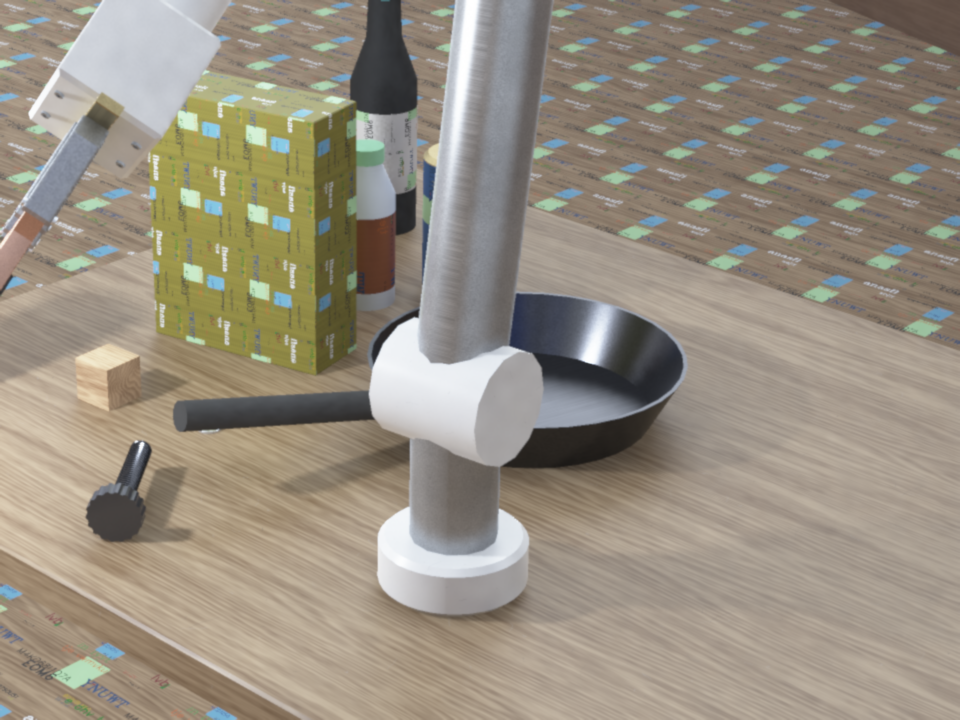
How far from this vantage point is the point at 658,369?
5.432ft

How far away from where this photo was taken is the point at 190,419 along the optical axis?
146.7 cm

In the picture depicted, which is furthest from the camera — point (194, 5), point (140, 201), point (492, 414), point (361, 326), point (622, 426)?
point (140, 201)

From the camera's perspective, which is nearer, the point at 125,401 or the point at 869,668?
the point at 869,668

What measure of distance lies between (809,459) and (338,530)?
357mm

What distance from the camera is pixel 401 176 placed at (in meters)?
1.933

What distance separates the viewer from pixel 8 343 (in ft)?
5.665

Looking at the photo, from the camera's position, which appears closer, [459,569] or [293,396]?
[459,569]

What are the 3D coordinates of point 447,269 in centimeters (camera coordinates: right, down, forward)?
(-2.0, -5.5, 130.7)

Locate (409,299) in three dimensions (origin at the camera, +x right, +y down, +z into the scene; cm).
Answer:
(-5.9, -5.1, 182.5)

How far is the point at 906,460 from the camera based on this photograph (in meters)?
1.581

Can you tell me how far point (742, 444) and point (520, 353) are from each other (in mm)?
326

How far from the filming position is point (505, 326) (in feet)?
4.354

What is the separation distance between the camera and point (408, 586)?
1.369 meters

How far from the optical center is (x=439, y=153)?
1.306m

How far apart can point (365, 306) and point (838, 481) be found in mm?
451

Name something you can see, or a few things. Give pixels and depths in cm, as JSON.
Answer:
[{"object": "bolt", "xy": [121, 499], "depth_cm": 143.3}, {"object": "cube", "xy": [108, 377], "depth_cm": 161.1}]

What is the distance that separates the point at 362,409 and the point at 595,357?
244 mm
